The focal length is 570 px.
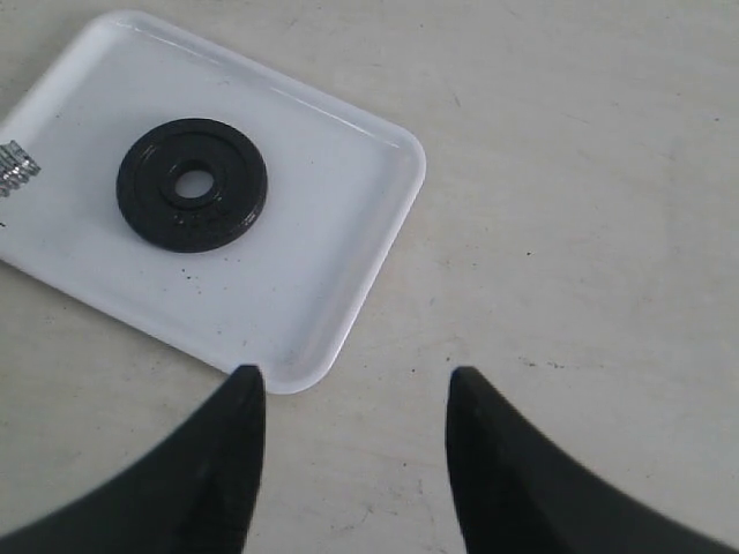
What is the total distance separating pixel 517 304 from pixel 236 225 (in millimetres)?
181

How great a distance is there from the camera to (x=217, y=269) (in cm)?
35.0

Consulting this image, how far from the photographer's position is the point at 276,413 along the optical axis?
0.321 metres

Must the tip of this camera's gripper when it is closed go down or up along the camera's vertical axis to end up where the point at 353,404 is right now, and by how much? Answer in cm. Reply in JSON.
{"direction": "down", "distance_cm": 5.5}

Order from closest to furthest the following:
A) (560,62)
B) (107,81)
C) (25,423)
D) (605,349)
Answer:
(25,423)
(605,349)
(107,81)
(560,62)

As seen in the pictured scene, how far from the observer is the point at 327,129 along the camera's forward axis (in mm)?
390

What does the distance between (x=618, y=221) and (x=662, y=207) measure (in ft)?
0.112

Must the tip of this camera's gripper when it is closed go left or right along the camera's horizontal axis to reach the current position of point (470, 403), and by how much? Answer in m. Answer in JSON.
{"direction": "right", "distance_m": 0.018}

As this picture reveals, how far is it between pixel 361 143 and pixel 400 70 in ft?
0.230

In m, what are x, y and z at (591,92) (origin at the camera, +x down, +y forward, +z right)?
(-0.118, 0.420, 0.164)

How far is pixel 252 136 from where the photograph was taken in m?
0.385

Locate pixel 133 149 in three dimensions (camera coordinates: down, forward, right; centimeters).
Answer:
(-6.5, 36.0, -14.7)

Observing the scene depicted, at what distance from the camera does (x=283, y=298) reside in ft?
1.135

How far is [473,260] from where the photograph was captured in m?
0.364

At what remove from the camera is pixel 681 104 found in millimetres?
422

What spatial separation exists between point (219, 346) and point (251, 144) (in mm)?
130

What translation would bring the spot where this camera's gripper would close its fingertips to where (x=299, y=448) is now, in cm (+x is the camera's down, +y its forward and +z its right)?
(7.6, 19.5, -3.7)

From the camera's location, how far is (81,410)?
315 millimetres

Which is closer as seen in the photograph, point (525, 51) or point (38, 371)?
point (38, 371)

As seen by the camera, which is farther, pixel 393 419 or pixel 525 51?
pixel 525 51

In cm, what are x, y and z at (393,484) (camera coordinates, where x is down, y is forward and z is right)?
(12.6, 31.2, 1.4)

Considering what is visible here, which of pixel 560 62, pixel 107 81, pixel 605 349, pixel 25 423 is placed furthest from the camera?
pixel 560 62

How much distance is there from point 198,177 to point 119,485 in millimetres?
316

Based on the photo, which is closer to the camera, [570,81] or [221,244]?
[221,244]

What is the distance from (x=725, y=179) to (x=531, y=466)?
40.1 centimetres

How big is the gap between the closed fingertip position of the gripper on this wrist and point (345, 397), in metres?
0.213

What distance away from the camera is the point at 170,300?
1.118ft
